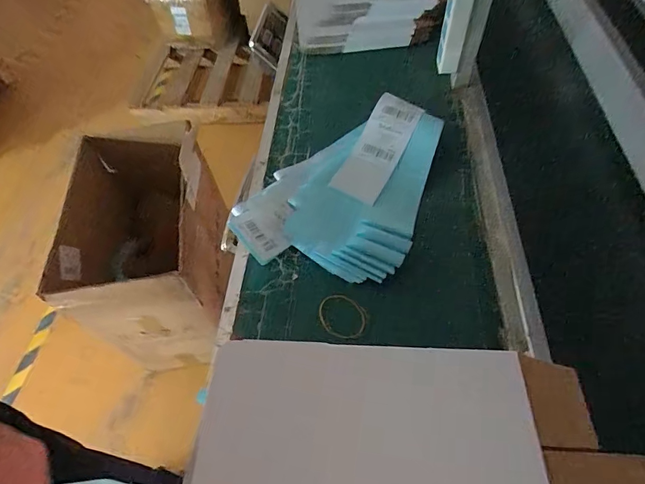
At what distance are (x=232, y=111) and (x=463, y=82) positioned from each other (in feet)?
4.070

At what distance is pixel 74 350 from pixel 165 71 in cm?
139.5

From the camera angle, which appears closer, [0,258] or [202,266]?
[202,266]

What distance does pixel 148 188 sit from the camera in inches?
48.53

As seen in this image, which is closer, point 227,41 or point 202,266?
point 202,266

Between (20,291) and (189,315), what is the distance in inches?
36.00

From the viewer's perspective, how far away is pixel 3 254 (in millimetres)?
1515

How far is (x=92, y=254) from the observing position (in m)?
1.226

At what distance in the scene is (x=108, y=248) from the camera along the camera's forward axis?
1236 mm

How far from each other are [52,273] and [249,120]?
3.681ft

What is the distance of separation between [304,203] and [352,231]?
0.324 feet

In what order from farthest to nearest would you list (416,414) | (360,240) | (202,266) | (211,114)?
(211,114)
(202,266)
(360,240)
(416,414)

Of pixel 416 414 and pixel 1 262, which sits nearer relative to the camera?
pixel 416 414

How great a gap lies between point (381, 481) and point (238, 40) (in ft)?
6.541

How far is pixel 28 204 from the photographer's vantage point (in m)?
1.746

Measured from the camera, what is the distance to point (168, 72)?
1.977 metres

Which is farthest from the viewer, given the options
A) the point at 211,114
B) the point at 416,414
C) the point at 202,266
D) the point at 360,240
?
the point at 211,114

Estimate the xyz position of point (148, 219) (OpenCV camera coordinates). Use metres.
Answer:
(-0.554, -0.073, 1.244)

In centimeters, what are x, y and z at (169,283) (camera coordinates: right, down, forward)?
(-32.2, 8.7, 82.3)

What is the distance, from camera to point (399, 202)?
24.37 inches

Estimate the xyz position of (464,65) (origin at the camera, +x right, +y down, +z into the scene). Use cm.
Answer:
(27.8, -34.5, 76.6)

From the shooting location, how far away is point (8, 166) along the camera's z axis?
5.921 feet

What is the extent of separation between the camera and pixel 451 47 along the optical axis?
0.764 meters
